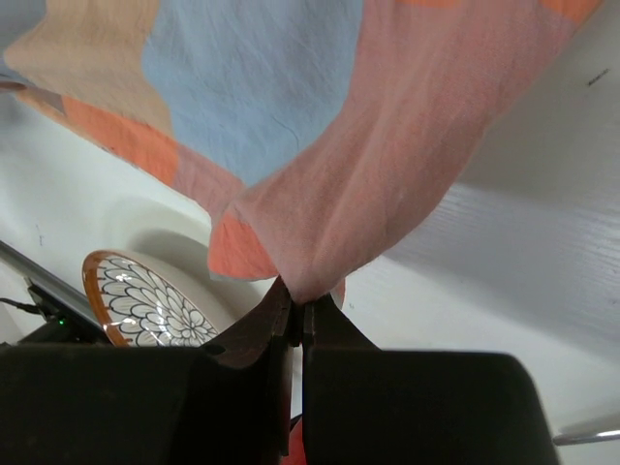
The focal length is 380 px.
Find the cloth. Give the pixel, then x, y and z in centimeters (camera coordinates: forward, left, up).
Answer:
(320, 126), at (16.8, -0.1, 4.6)

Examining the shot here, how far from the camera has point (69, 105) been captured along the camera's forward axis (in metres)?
0.246

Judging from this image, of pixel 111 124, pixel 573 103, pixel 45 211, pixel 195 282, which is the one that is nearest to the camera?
pixel 573 103

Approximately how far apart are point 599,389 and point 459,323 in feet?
0.214

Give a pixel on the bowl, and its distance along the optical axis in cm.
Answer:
(146,305), 36.6 cm

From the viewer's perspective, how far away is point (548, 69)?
0.394 ft

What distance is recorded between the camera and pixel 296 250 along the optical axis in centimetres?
12.9

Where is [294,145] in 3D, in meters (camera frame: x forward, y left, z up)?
(0.179, 0.012, 0.040)

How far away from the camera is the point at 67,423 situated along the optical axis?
0.097 ft

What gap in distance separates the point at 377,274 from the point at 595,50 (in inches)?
5.21

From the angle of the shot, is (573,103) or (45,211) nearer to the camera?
(573,103)

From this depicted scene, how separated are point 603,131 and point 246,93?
0.143 metres

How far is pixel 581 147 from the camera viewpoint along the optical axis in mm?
129

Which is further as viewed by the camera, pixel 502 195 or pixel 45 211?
pixel 45 211

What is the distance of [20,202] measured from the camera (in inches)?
17.14

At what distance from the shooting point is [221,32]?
169 mm

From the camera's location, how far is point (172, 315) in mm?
350

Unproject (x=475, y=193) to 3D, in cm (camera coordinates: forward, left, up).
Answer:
(15.5, -6.4, 1.5)

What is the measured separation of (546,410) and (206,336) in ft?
0.844
